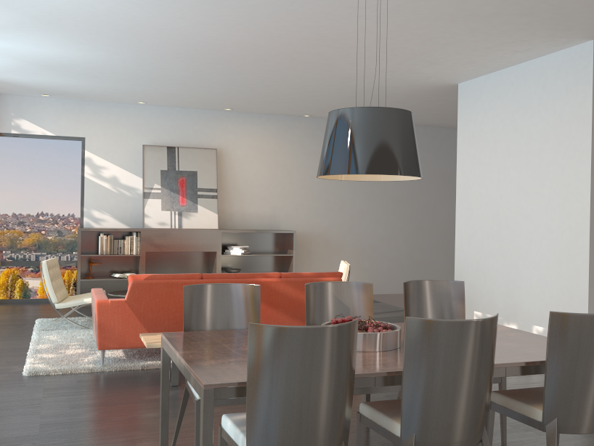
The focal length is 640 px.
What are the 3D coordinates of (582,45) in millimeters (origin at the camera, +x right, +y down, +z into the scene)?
(2801, -1745, 6341)

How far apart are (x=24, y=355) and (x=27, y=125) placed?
15.6 ft

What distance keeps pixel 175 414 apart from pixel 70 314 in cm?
481

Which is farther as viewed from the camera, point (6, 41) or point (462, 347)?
point (6, 41)

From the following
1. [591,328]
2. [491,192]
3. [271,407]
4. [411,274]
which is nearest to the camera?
[271,407]

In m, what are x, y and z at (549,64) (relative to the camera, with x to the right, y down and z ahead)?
(2.65, -1.66, 6.77)

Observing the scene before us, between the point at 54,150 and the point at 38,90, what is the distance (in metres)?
1.07

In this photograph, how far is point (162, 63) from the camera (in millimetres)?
7481

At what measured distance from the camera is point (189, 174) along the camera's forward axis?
10421 mm

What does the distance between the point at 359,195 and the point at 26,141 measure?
5.66 m

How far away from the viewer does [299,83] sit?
27.7 feet

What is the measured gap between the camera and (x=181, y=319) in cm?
582

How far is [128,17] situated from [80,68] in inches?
92.2

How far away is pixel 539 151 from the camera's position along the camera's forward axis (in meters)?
6.88

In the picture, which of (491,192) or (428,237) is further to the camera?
(428,237)

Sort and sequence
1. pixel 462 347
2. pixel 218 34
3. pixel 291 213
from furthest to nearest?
pixel 291 213
pixel 218 34
pixel 462 347

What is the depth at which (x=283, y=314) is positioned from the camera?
615 cm

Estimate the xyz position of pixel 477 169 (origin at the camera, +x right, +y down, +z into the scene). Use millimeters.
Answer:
(2213, -655, 7912)

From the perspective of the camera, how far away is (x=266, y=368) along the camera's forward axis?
2.50 m

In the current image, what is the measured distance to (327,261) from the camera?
1150 cm

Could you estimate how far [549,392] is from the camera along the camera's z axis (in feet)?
10.0

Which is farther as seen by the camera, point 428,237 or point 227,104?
point 428,237

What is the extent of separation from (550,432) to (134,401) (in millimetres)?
2959
